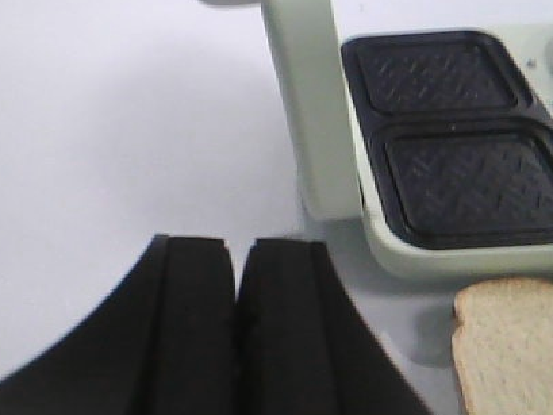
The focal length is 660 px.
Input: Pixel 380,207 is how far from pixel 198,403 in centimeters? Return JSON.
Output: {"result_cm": 36.4}
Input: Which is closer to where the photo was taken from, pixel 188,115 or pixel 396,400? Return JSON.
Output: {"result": "pixel 396,400"}
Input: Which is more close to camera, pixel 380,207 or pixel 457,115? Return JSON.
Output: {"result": "pixel 380,207"}
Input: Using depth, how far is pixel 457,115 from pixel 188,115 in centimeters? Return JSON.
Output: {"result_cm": 24.2}
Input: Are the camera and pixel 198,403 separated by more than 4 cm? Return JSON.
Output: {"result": true}
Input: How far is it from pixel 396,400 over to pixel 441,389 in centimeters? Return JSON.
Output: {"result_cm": 35.5}
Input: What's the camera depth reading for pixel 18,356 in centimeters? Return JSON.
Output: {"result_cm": 43.4}
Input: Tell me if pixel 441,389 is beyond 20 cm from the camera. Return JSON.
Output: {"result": true}
